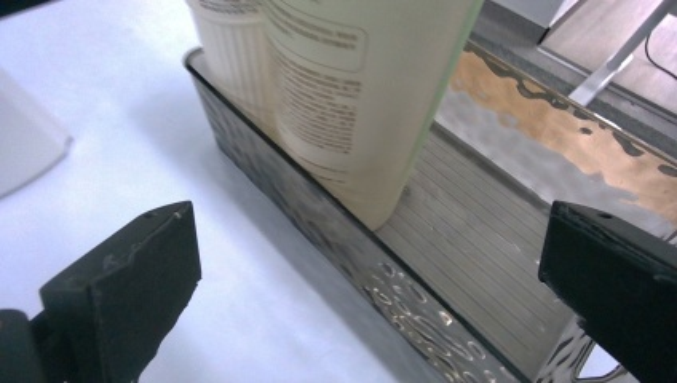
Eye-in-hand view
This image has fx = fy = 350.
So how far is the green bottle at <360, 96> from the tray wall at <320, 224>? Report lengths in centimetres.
8.6
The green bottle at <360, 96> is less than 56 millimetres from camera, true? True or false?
false
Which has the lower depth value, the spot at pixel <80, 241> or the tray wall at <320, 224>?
tray wall at <320, 224>
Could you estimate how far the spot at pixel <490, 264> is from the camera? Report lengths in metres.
0.225
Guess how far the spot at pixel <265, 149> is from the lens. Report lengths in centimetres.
18.0
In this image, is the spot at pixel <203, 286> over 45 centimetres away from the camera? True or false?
false
